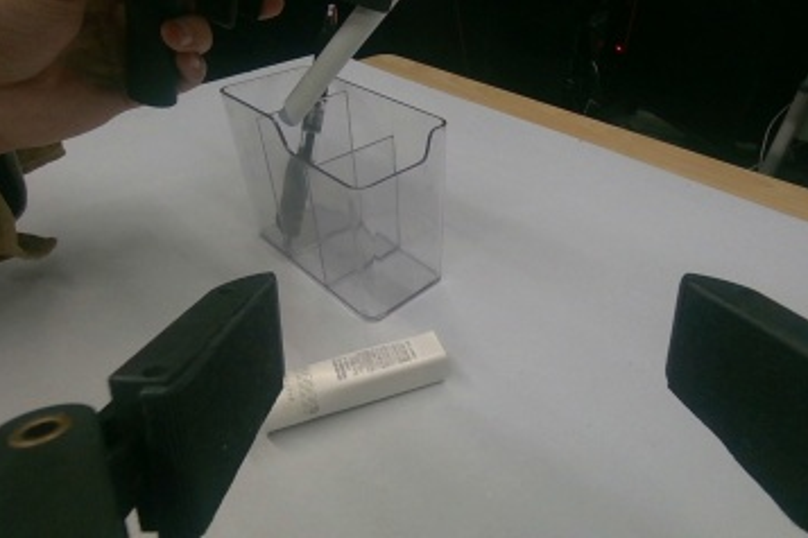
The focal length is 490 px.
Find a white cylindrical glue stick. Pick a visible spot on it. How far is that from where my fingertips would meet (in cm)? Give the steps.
Where the fingertips would meet: pixel (459, 304), depth ≈ 11.2 cm
White cylindrical glue stick: pixel (394, 367), depth ≈ 22.7 cm
Forward = object depth - fingertip depth = 22.7 - 11.2 = 11.5 cm
Right of the fingertips ≈ -2.1 cm
Down from the fingertips ≈ 3.7 cm
Straight-line distance = sqrt(forward^2 + right^2 + down^2) = sqrt(11.5^2 + (-2.1)^2 + 3.7^2) = 12.3 cm
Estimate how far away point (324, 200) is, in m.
0.246
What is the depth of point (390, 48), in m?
1.367
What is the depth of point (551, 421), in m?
0.227
